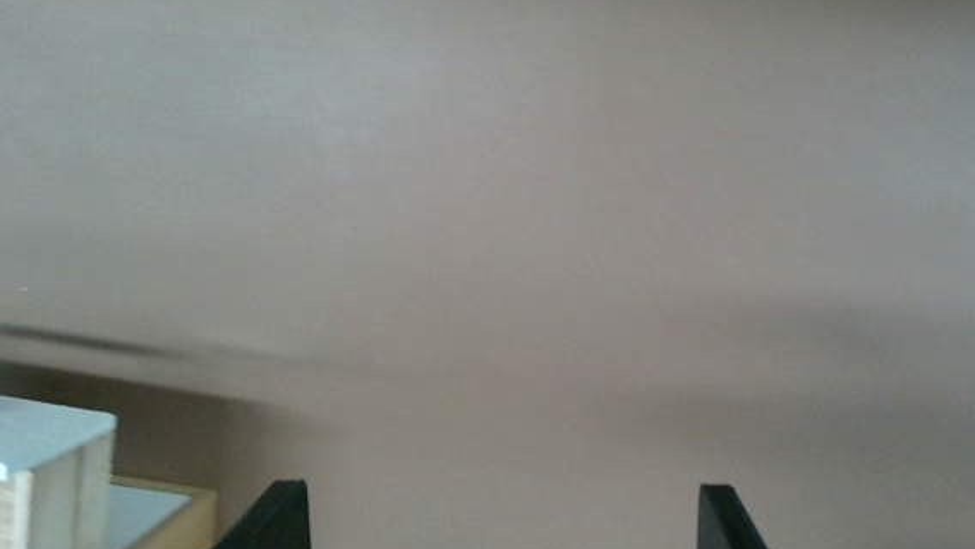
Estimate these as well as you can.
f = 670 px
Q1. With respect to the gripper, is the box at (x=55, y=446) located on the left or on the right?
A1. That's left.

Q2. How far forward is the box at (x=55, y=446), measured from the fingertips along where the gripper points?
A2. Something like 21.5 centimetres.

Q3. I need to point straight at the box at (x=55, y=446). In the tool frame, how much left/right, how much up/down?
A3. Move 27.7 centimetres to the left and 7.6 centimetres down.

